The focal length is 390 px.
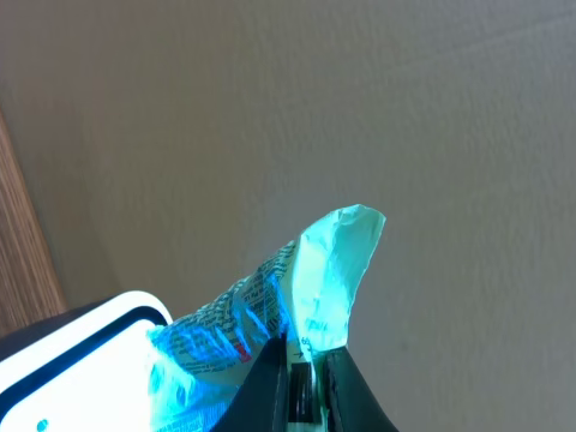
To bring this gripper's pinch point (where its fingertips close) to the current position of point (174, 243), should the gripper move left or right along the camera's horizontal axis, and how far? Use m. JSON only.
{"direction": "left", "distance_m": 0.076}

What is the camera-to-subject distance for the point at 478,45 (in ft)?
0.738

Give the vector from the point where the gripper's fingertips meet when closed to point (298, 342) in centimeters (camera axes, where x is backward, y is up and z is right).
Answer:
(1.1, 0.8, -0.2)

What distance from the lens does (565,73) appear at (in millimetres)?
221

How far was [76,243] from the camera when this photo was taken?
10.11 inches

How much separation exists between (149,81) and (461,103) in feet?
0.632

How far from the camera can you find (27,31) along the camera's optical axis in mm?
253

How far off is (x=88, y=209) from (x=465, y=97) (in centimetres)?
24.5

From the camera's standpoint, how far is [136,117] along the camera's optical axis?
0.249 metres

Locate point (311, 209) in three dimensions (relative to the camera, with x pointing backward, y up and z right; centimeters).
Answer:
(-24.1, 0.4, 1.5)

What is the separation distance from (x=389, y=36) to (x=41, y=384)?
241 millimetres

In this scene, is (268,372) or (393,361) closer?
(268,372)

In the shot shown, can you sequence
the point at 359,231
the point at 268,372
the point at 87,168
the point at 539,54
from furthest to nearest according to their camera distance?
the point at 87,168 → the point at 539,54 → the point at 359,231 → the point at 268,372

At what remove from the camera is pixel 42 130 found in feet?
0.838

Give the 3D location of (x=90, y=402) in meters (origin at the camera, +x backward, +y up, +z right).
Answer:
(-0.153, -0.072, -0.076)

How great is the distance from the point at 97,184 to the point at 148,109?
0.189 ft

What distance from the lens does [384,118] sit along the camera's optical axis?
23.3cm

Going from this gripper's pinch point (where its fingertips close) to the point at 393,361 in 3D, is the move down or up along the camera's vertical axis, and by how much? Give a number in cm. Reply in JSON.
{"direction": "down", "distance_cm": 5.7}

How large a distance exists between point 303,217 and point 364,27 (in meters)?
0.121

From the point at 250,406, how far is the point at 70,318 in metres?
0.130

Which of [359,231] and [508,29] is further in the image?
[508,29]

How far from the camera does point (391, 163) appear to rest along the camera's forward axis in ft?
0.768

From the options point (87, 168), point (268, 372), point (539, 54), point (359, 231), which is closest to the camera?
point (268, 372)

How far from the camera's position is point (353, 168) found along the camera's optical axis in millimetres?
237

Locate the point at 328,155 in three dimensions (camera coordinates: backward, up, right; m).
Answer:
(-0.238, 0.037, 0.025)

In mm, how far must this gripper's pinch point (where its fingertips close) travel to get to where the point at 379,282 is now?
153
